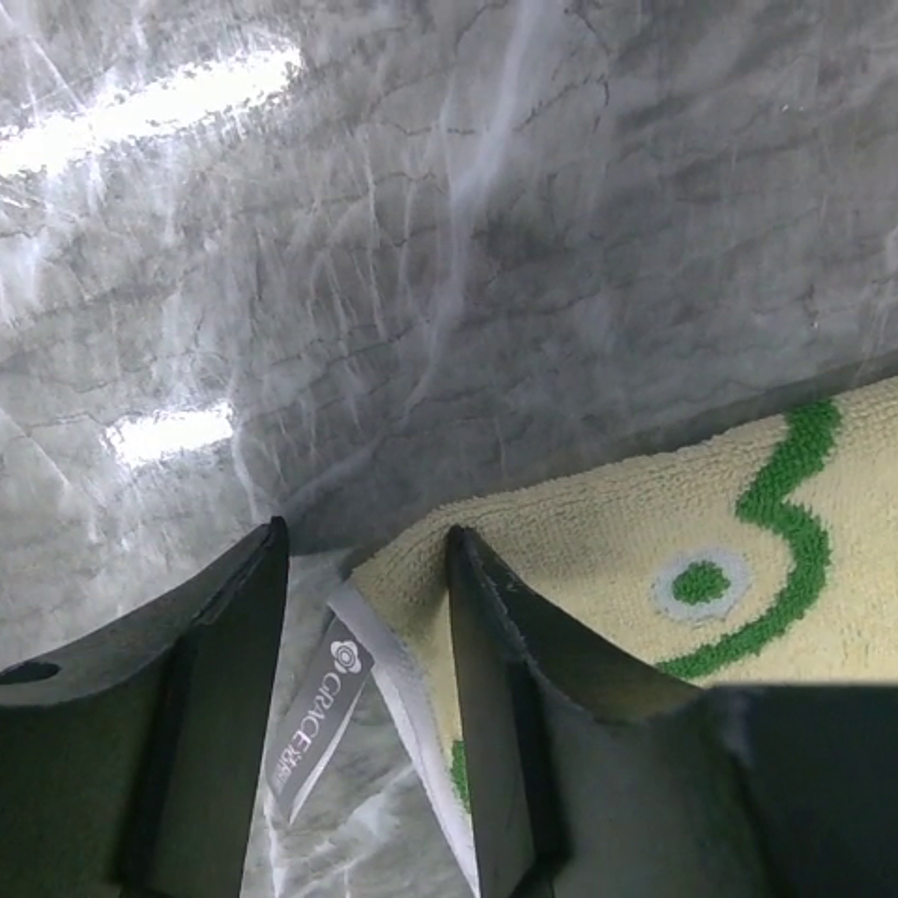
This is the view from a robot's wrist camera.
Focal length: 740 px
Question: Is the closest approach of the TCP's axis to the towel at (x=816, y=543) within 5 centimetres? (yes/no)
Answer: No.

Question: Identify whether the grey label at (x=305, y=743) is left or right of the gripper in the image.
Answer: left

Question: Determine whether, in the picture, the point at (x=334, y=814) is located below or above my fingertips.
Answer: Below.

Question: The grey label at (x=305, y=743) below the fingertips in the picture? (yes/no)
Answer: Yes.

